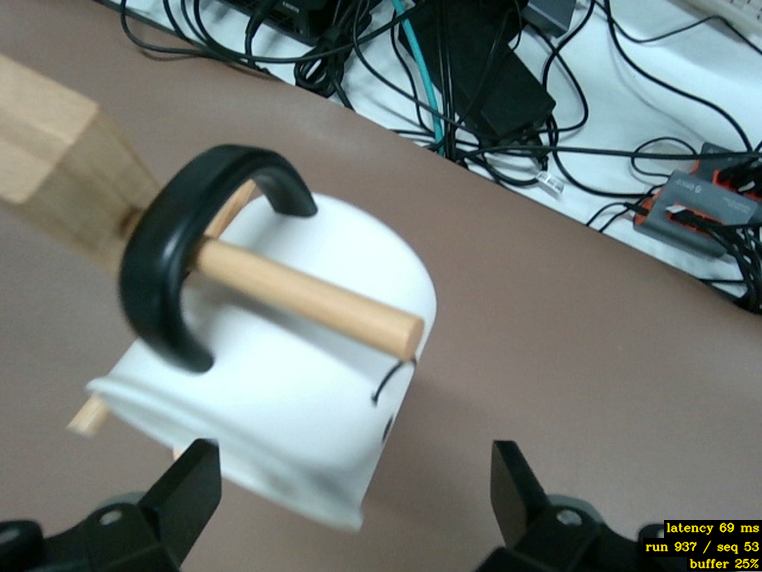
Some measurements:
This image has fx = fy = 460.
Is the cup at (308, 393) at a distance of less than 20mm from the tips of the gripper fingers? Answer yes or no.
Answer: no
